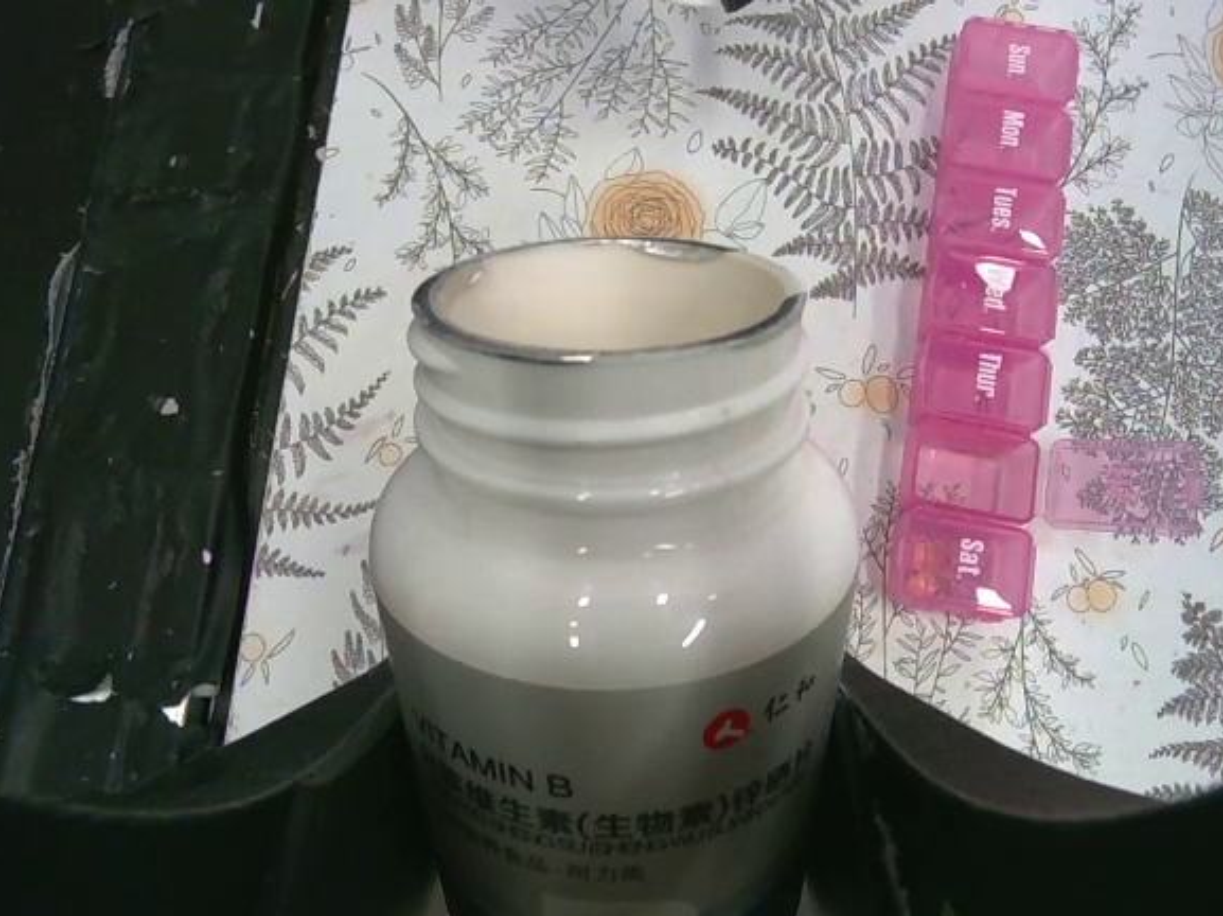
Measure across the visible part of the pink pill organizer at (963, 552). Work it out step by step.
Actual size ≈ 4.0 cm
Edges: (923, 312), (1054, 326)
Size in the image = √((1054 − 923)² + (326 − 312)²) = 132 px
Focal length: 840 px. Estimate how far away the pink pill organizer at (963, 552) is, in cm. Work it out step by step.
Depth = focal length × actual size / size in the image = 840 × 4.0 / 132 = 25.5 cm
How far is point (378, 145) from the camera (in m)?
0.287
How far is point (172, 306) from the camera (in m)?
0.277
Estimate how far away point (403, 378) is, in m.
0.272
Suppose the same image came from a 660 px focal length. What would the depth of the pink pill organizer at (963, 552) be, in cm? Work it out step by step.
Depth = focal length × actual size / size in the image = 660 × 4.0 / 132 = 20.0 cm
